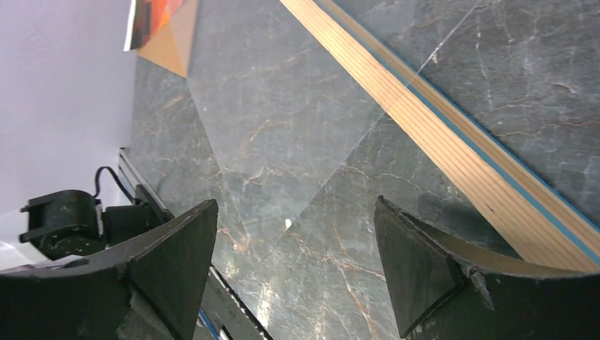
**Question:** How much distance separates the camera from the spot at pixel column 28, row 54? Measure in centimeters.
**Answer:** 57.3cm

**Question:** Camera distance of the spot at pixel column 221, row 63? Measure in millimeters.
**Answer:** 320mm

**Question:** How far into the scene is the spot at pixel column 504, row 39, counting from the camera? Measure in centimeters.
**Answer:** 12.5cm

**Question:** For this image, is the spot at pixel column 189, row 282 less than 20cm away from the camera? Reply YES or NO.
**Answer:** YES

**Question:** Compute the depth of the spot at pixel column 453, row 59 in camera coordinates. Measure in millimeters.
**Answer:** 141mm

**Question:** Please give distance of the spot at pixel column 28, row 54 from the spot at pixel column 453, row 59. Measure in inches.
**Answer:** 29.3in

